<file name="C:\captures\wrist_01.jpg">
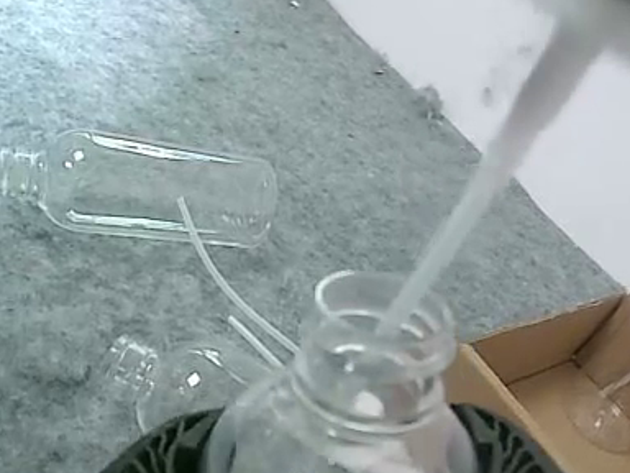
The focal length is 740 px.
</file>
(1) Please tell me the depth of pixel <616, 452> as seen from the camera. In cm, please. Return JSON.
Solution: {"estimate_cm": 34.4}
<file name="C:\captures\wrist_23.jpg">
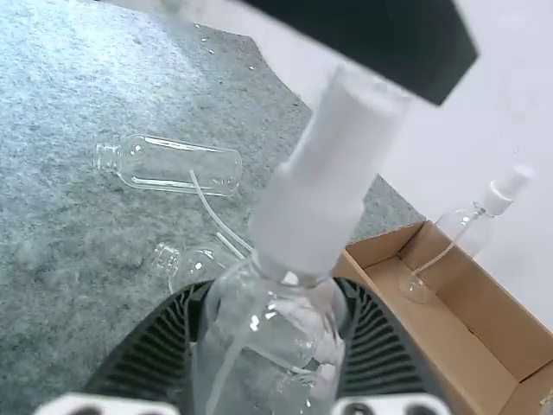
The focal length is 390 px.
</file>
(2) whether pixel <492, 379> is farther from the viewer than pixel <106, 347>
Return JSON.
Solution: {"estimate": true}
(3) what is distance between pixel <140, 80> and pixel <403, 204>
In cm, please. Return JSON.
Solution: {"estimate_cm": 35.4}
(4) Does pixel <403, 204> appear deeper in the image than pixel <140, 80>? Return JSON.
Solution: {"estimate": true}
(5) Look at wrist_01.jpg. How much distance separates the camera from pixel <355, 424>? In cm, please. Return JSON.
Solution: {"estimate_cm": 11.2}
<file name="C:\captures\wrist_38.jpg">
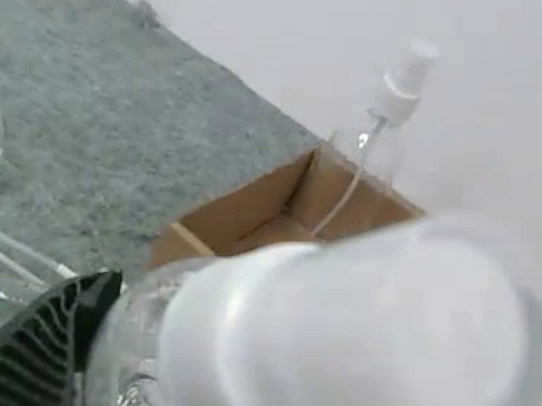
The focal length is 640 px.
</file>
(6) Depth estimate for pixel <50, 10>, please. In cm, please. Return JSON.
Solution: {"estimate_cm": 52.3}
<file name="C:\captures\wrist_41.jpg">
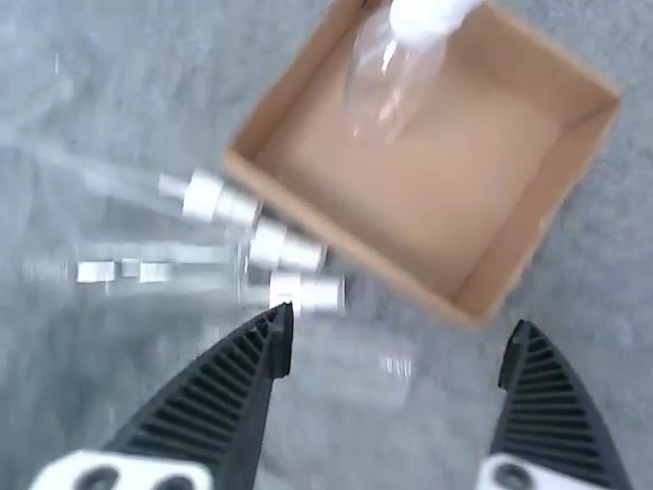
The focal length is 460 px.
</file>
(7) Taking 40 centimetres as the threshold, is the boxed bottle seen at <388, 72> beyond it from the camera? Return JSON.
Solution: {"estimate": false}
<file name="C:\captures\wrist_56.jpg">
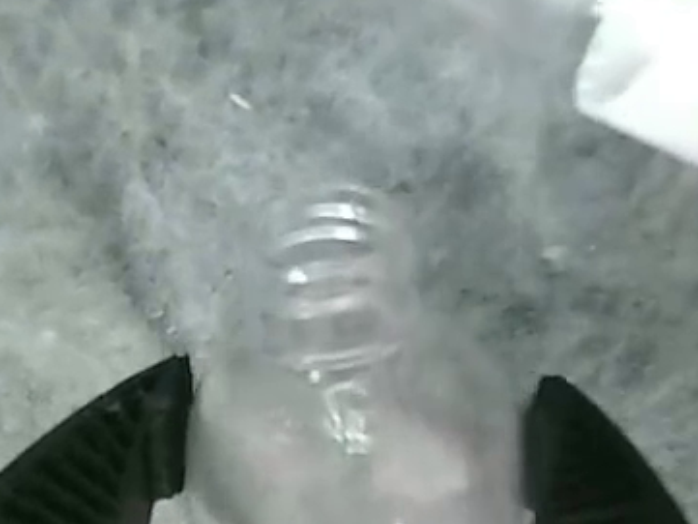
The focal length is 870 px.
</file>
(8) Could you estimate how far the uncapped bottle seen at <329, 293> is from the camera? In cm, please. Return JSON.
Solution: {"estimate_cm": 11.4}
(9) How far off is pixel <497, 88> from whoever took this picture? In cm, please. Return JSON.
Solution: {"estimate_cm": 10.8}
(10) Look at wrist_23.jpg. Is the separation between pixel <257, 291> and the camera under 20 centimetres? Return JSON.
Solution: {"estimate": true}
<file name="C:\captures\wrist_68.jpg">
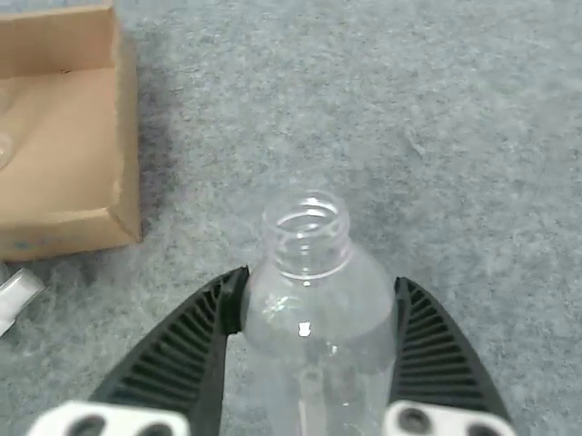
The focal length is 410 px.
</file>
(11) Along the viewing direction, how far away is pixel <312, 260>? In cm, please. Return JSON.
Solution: {"estimate_cm": 11.0}
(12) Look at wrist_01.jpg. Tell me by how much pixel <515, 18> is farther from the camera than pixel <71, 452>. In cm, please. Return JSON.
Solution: {"estimate_cm": 31.1}
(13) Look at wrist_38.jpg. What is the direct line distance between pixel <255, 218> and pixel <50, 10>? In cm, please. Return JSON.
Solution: {"estimate_cm": 28.2}
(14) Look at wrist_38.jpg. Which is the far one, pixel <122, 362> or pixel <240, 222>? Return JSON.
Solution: {"estimate": "pixel <240, 222>"}
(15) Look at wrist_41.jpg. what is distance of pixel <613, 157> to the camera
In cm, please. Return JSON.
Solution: {"estimate_cm": 31.1}
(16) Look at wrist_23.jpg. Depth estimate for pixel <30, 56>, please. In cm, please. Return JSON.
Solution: {"estimate_cm": 37.9}
